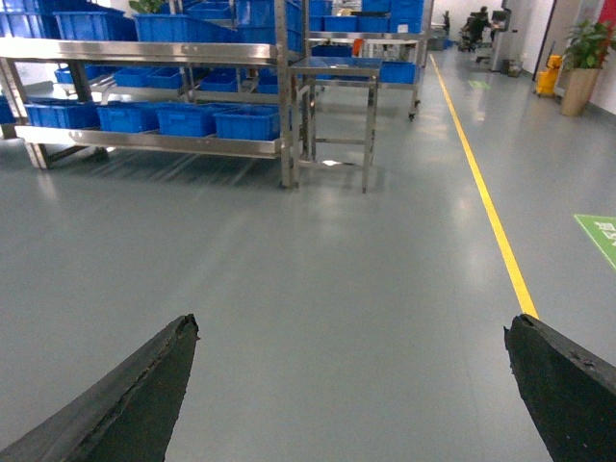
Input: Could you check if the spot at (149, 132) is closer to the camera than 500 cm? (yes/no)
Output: yes
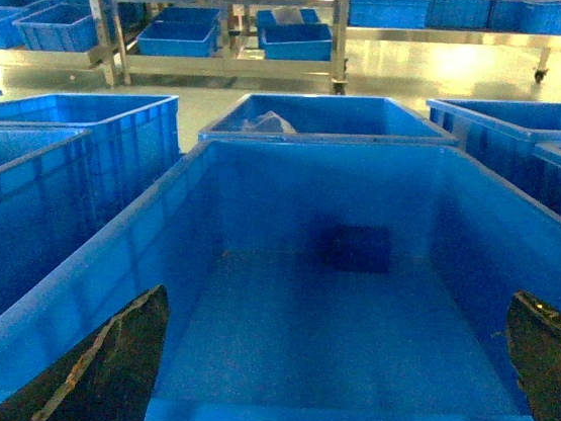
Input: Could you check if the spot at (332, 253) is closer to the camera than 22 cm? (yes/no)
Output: no
